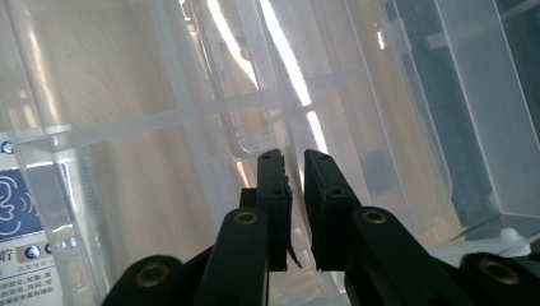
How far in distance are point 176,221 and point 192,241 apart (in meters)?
0.023

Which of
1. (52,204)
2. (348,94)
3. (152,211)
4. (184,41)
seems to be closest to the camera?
(52,204)

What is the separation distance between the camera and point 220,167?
0.252m

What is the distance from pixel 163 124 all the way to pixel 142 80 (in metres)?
0.042

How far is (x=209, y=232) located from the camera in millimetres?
245

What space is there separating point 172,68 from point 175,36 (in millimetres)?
31

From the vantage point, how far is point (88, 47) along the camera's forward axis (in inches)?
9.06

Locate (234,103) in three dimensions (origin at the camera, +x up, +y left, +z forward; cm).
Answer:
(4.6, 3.2, 25.9)

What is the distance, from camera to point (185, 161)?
24.5 cm

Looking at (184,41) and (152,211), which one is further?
(184,41)

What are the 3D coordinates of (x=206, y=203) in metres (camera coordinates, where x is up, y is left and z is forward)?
(-0.045, 0.056, 0.246)

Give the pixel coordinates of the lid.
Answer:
(280, 82)

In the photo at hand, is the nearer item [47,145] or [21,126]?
[47,145]

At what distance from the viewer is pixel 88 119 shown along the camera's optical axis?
225mm

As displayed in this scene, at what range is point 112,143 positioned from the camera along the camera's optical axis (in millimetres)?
228

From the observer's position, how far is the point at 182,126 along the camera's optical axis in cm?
24.7

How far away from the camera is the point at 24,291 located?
17.2cm

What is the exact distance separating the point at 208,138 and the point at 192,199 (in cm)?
5.6
